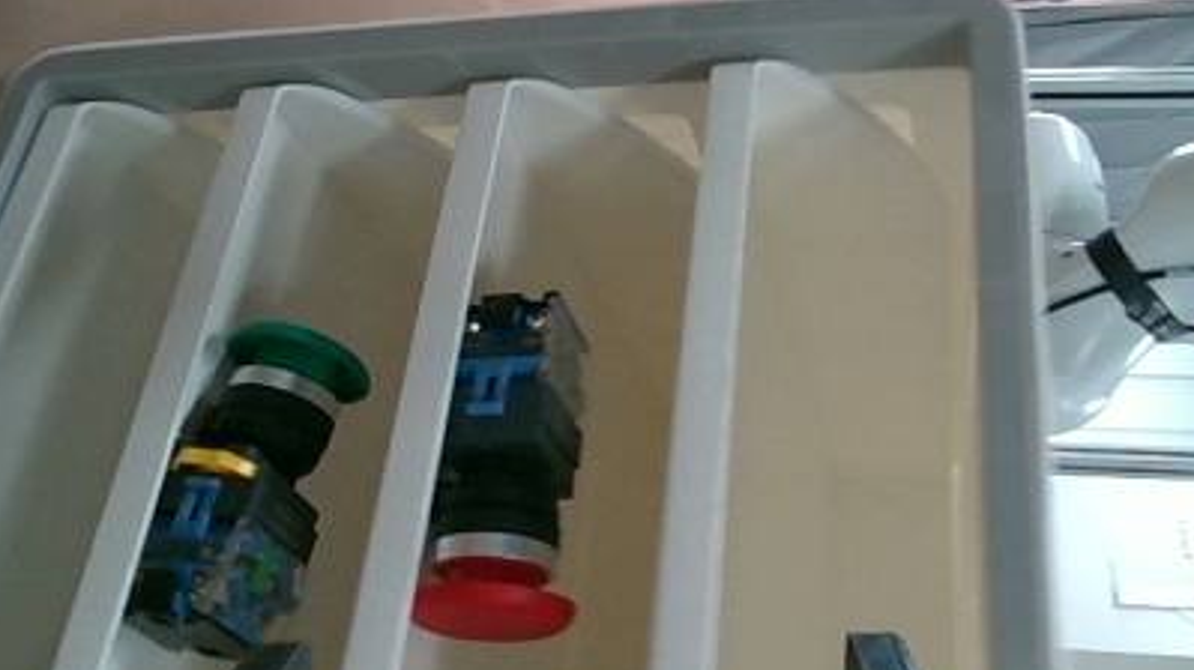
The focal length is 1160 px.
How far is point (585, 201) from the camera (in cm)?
32.4
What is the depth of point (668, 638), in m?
0.232
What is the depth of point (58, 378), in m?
0.322
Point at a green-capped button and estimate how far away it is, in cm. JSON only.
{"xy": [246, 486], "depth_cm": 27.0}
